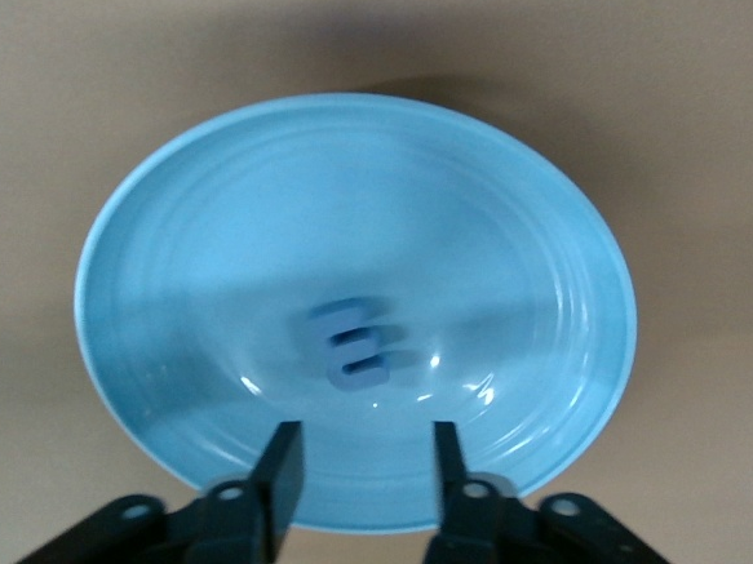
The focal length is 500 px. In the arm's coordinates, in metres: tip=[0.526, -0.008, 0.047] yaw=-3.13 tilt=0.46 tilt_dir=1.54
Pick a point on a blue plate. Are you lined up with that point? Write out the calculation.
Blue plate: at (391, 214)
Going straight down, the gripper lands at: (373, 360)
Gap right in the image ~ 0.010 m
Gap up in the image ~ 0.062 m
Image right, in the arm's axes = (cos(yaw), sin(yaw)) = (cos(-3.13), sin(-3.13)) = (-1.000, -0.012)
Image up, in the arm's axes = (-sin(yaw), cos(yaw)) = (0.012, -1.000)
Move = gap right * image right + gap up * image up = 0.010 * (-1.000, -0.012) + 0.062 * (0.012, -1.000) = (-0.009, -0.062) m
Goal = tip + move = (0.526, -0.008) + (-0.009, -0.062) = (0.517, -0.070) m
Distance to move = sqrt((-0.009)**2 + (-0.062)**2) = 0.063 m
Lined up (within 0.02 m)? 0.063 >= 0.02, so no
